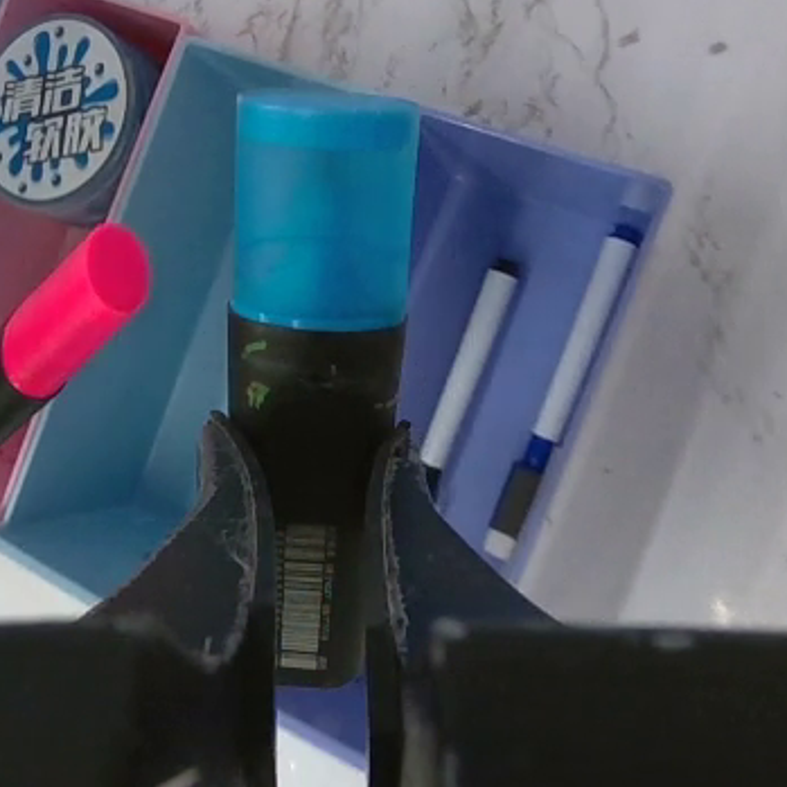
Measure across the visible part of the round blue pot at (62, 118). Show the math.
True size ≈ 6.2 cm
Edges: (21, 206), (93, 21)
Size in the image = √((93 - 21)² + (206 - 21)²) = 199 px
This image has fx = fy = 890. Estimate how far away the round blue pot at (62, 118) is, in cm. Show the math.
Distance from the camera = focal length × true size / size in the image = 890 × 6.2 / 199 = 27.7 cm
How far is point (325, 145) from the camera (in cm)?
11.6
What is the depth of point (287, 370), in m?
0.124
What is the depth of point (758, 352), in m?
0.270
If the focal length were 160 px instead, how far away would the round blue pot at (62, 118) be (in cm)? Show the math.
Distance from the camera = focal length × true size / size in the image = 160 × 6.2 / 199 = 5.0 cm
